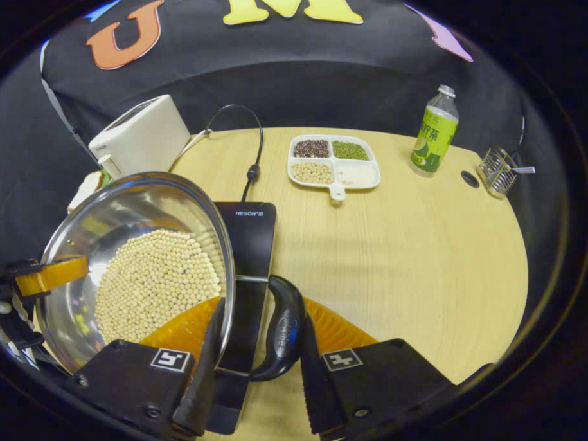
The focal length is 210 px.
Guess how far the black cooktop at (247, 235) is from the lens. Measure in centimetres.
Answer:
~22.3 centimetres
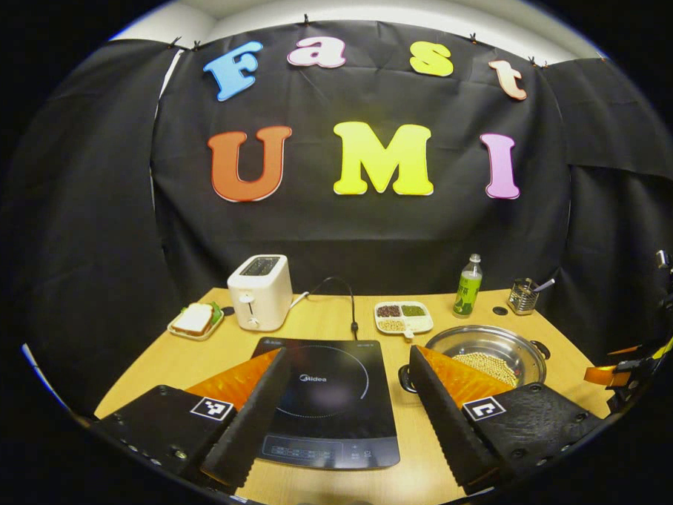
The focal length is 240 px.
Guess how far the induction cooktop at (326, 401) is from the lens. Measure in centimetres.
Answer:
~29.2 centimetres
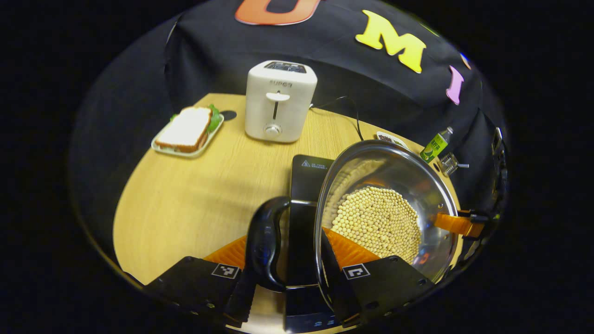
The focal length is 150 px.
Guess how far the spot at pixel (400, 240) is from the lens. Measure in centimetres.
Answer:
~15.6 centimetres
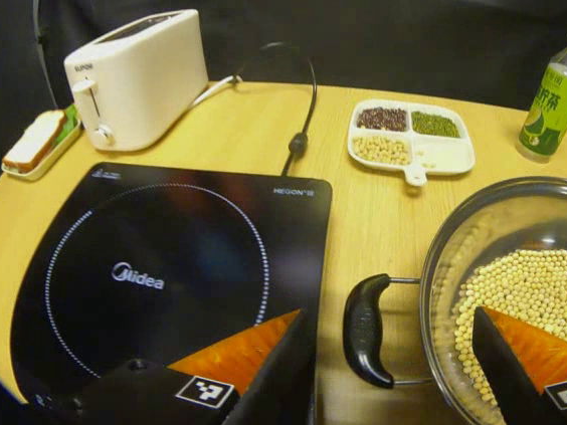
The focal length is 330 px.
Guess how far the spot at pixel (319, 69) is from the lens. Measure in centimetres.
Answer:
~54.3 centimetres
